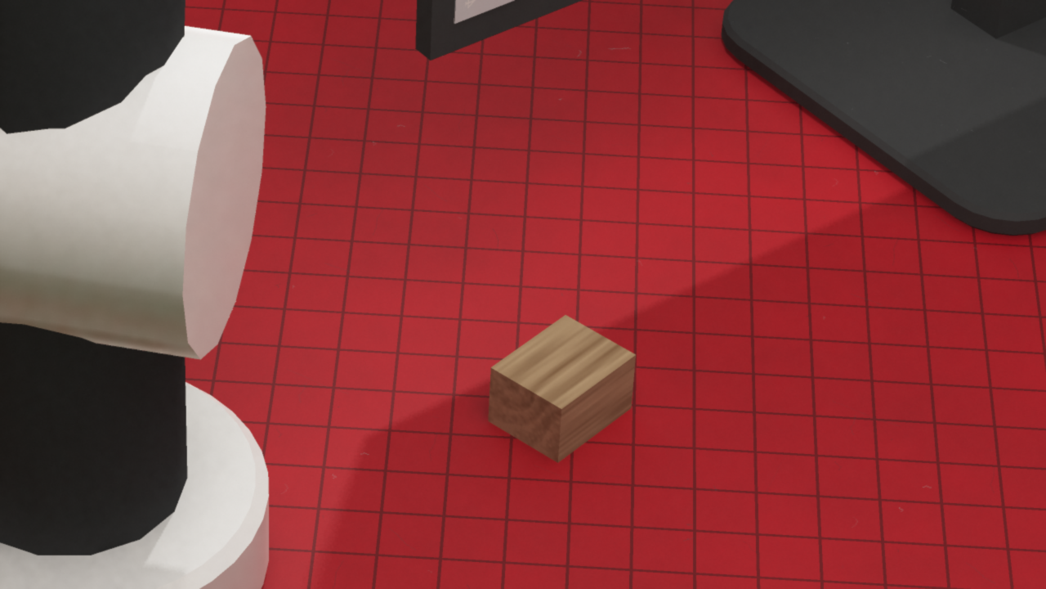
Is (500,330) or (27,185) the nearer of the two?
(27,185)

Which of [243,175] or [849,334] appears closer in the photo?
[243,175]

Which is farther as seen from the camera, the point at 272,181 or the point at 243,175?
the point at 272,181

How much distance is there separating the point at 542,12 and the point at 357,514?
0.173m

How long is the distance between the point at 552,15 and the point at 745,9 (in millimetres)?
74

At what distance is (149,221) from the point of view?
0.929 m

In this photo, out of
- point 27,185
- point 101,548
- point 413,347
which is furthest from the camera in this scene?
point 413,347

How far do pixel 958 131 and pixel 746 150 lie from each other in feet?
0.256

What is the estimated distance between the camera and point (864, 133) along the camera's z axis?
1.256m

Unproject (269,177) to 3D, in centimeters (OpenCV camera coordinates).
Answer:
(-9.1, -4.2, 123.3)

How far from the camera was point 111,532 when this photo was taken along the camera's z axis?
1022mm

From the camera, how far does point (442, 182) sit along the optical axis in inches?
48.63

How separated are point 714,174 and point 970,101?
103 millimetres

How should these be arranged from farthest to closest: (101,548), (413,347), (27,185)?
(413,347) → (101,548) → (27,185)

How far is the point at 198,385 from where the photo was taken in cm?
114.1

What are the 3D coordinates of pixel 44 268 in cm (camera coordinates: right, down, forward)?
(-13.1, -0.7, 94.0)

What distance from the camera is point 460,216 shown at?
1.220 meters

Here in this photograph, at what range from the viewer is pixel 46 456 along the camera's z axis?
3.276 ft

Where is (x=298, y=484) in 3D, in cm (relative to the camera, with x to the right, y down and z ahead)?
(-7.2, 6.1, 110.5)

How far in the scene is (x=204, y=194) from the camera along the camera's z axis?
37.17 inches

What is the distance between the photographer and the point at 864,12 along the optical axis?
1.316m

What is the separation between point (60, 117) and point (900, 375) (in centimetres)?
35.1

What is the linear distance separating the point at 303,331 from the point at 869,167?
0.227m
